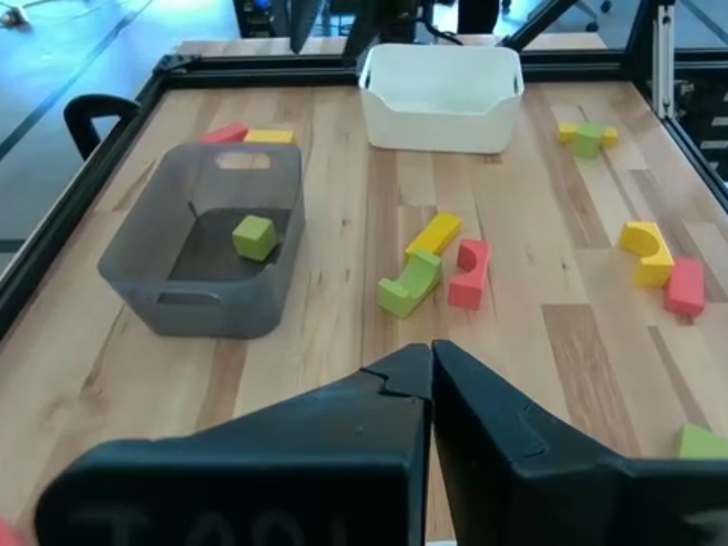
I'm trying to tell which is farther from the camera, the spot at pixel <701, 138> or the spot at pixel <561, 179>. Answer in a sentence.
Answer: Seen from the camera, of the spot at pixel <701, 138> and the spot at pixel <561, 179> the further one is the spot at pixel <701, 138>.
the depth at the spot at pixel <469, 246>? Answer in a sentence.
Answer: The camera is separated from the spot at pixel <469, 246> by 45.8 cm.
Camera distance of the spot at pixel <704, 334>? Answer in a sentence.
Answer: The depth of the spot at pixel <704, 334> is 41.4 cm.
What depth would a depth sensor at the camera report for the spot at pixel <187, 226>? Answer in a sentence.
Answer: The spot at pixel <187, 226> appears at a camera distance of 53.5 cm.
